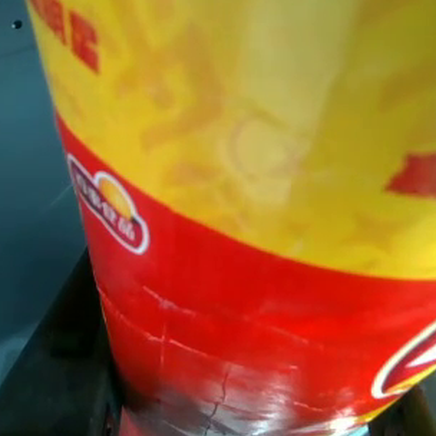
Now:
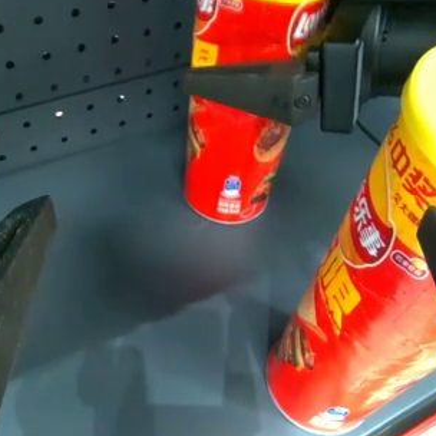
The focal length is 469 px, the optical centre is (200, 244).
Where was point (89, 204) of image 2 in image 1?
out of view
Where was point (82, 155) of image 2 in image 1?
out of view
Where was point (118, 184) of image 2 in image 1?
out of view
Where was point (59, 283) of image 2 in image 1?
out of view
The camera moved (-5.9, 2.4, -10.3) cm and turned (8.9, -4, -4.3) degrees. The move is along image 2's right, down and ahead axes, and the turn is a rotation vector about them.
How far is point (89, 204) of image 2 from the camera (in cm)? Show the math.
In image 1: out of view, so can't triangulate
Estimated depth ≈ 35.5 cm
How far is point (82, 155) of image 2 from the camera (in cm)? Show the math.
In image 1: out of view, so can't triangulate
Estimated depth ≈ 38.2 cm
